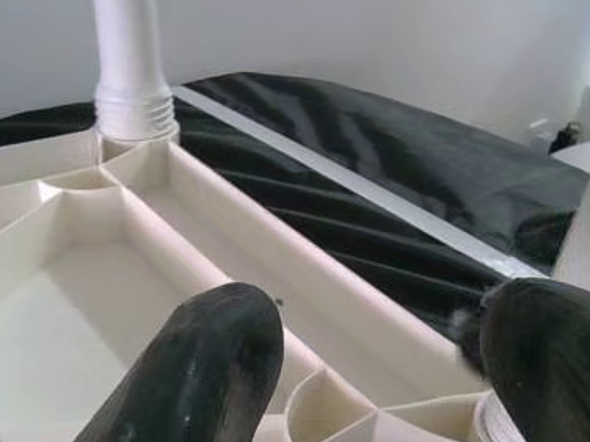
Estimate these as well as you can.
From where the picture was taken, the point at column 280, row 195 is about 16.4 inches away.
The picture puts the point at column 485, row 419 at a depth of 8.6 inches.
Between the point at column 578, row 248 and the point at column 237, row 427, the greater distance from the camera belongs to the point at column 578, row 248.
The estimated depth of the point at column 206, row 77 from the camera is 24.6 inches.
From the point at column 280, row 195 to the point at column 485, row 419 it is 9.0 inches.
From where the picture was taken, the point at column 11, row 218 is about 12.8 inches away.
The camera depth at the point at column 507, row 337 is 3.6 inches.
